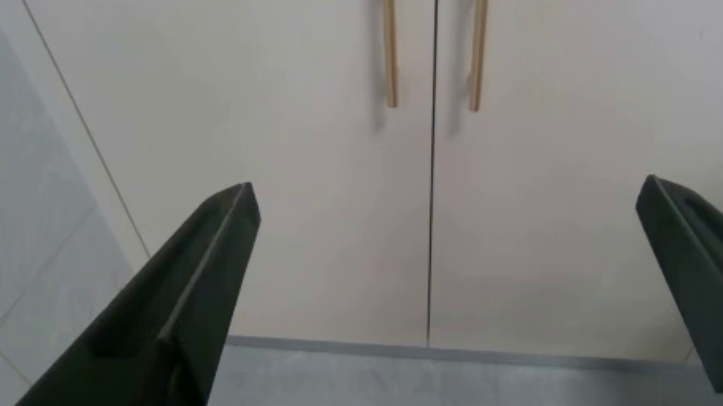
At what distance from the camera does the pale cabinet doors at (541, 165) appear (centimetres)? 54.1 cm.
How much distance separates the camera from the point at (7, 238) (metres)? 0.578 m.
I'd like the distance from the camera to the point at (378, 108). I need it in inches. 20.5 in.
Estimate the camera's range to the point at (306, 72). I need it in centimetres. 50.5 cm.
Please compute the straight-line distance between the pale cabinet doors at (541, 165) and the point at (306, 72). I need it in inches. 10.3 in.
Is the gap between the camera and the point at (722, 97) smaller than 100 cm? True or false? True.
